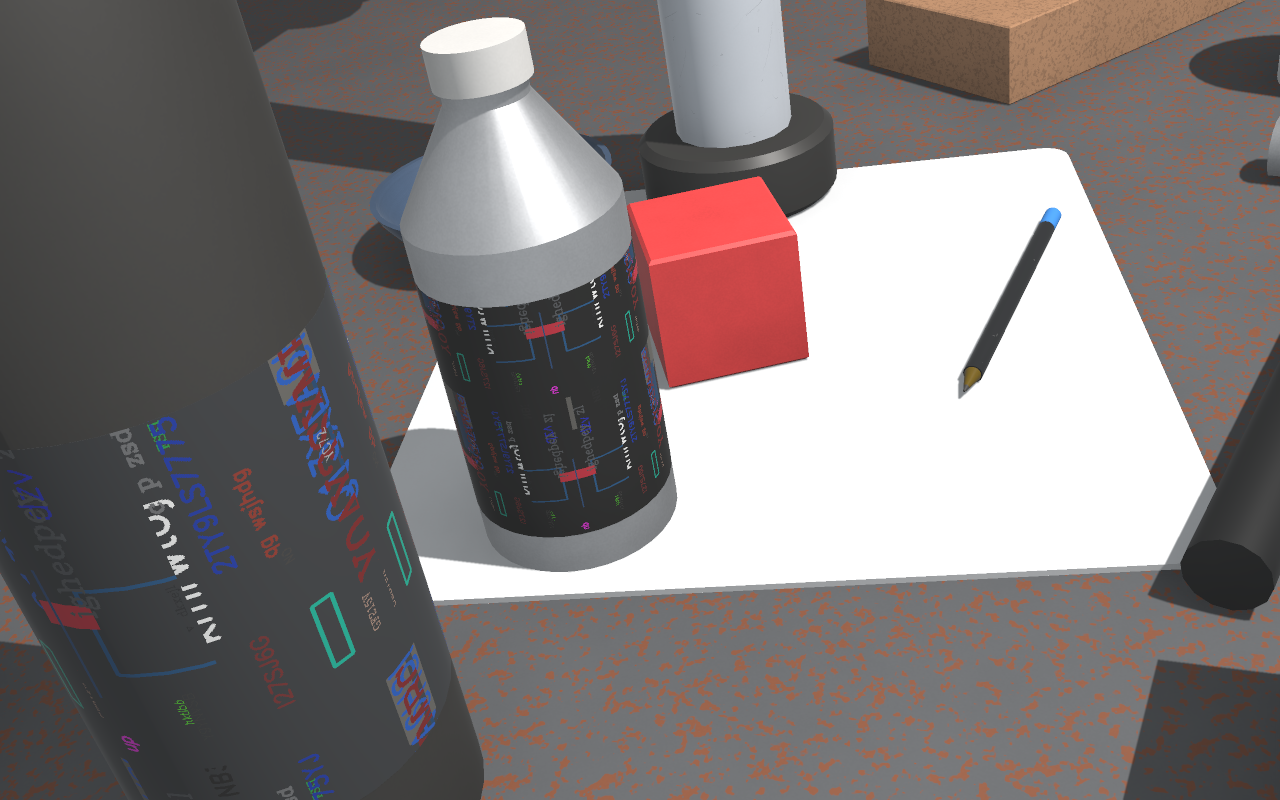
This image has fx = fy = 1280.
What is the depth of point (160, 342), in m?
0.235
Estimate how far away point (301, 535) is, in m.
0.270
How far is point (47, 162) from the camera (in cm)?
21.3
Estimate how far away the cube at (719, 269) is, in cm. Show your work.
Real span ≈ 7.7 cm
Edge pixels: (702, 188), (741, 372)
Span in the image = √((741 − 702)² + (372 − 188)²) = 188 px
Distance = focal length × real span ÷ span in the image = 1280 × 7.7 ÷ 188 = 52.4 cm
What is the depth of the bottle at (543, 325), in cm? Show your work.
Real span ≈ 17.6 cm
Edge pixels: (460, 23), (609, 562)
Span in the image = √((609 − 460)² + (562 − 23)²) = 559 px
Distance = focal length × real span ÷ span in the image = 1280 × 17.6 ÷ 559 = 40.3 cm
